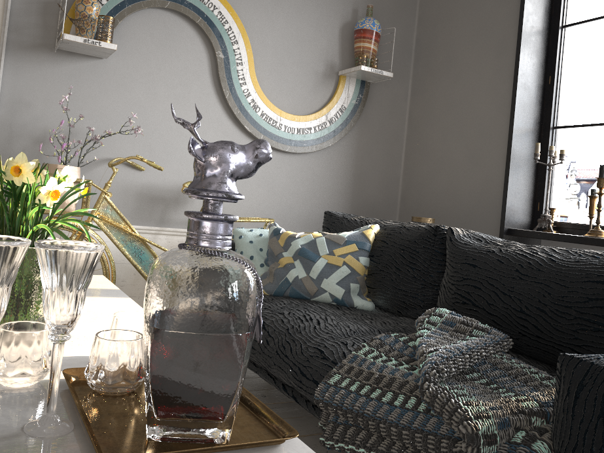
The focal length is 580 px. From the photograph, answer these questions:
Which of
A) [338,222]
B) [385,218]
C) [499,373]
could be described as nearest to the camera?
[499,373]

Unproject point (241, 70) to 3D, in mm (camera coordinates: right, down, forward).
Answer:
(-366, -937, 3416)

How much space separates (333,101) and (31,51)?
5.96 ft

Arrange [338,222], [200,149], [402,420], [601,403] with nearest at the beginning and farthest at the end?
[200,149]
[601,403]
[402,420]
[338,222]

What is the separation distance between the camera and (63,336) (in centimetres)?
71

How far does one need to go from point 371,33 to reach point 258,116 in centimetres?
94

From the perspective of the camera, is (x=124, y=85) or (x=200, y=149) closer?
(x=200, y=149)

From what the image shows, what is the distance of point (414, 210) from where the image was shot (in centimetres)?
399

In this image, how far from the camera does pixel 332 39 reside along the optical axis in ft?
12.3

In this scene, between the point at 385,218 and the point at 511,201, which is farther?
the point at 385,218

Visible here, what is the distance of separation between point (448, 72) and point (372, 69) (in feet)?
1.79

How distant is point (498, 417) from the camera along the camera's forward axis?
1.20 meters

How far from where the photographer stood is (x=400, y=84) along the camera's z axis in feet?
13.3

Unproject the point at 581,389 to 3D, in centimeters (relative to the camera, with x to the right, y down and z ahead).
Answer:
(51, 29, 108)

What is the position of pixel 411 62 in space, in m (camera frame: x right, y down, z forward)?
(0.79, -1.18, 4.10)

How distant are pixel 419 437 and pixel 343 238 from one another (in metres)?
1.25

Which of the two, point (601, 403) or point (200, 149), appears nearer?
point (200, 149)

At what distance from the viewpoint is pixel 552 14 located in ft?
10.9

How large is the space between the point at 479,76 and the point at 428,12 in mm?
759

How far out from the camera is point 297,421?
223 cm

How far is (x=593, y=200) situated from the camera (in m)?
3.00

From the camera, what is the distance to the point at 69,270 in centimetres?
69

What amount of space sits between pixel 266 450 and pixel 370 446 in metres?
0.74
